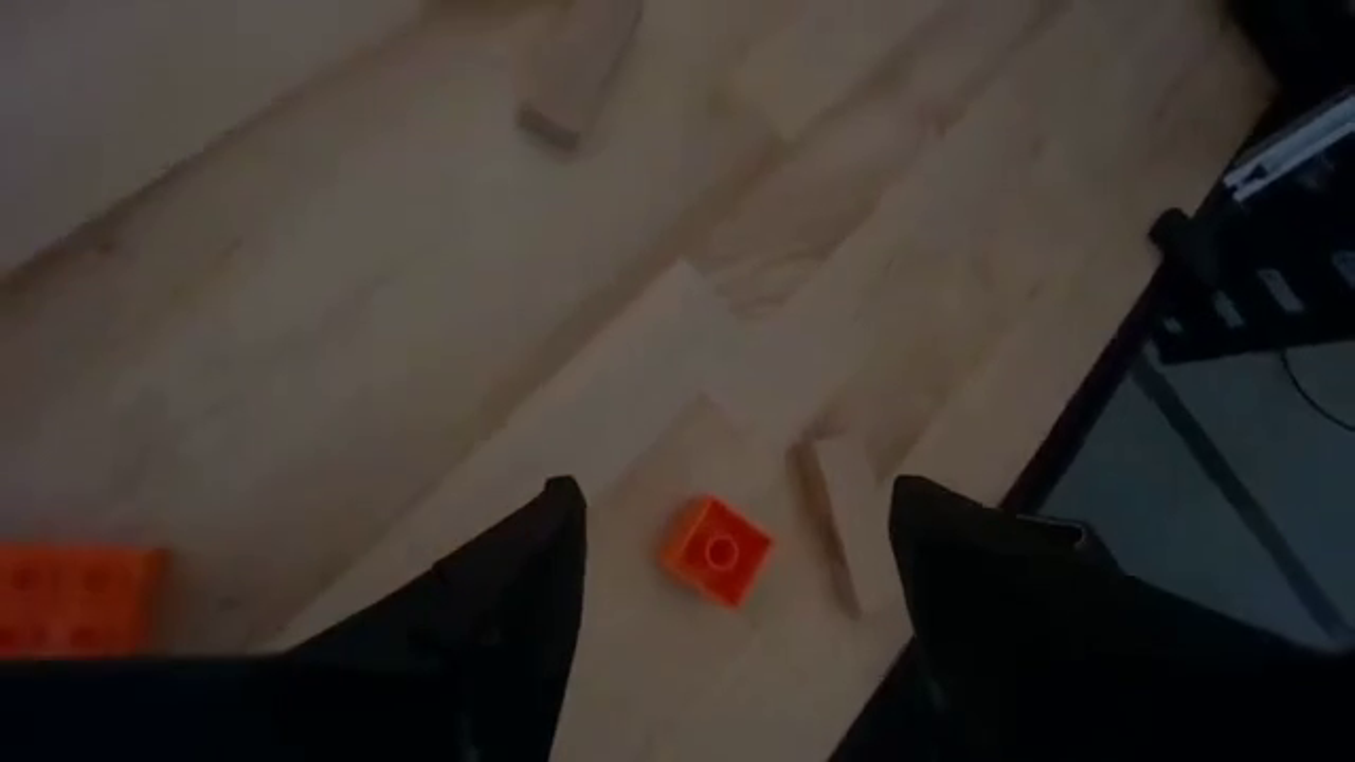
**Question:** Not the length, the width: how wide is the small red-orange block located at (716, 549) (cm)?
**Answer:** That'd be about 3.7 centimeters.

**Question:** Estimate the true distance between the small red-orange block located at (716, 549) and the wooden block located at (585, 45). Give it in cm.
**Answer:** roughly 20.8 centimeters

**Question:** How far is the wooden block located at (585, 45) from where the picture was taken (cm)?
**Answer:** I'd say 27.5 centimeters.

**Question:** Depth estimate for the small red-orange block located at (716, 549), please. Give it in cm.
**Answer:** That's 26.7 centimeters.

